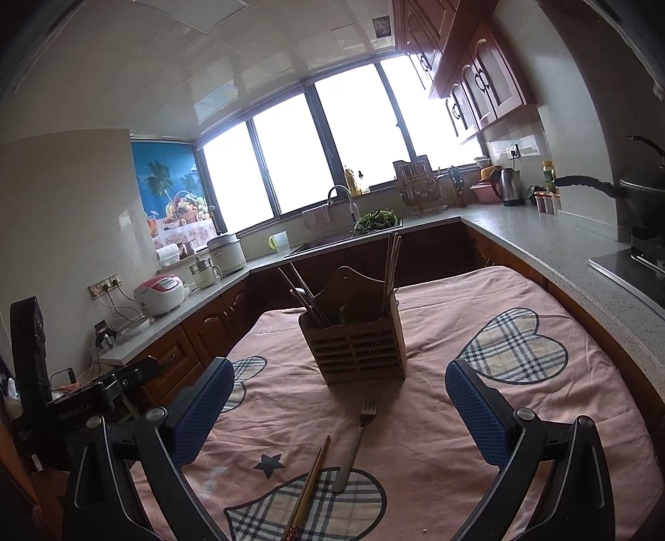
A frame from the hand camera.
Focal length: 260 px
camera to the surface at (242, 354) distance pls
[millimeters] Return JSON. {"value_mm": 625}
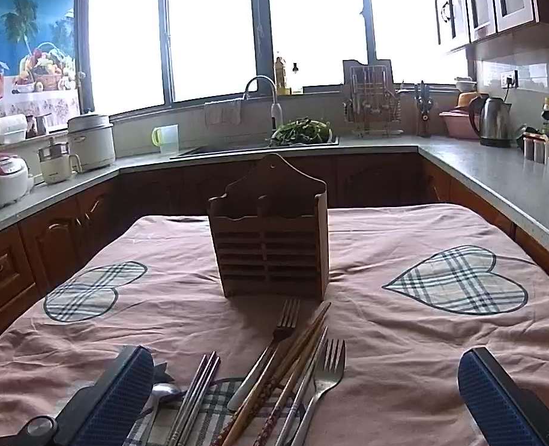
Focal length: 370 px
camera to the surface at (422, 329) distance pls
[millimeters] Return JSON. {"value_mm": 379}
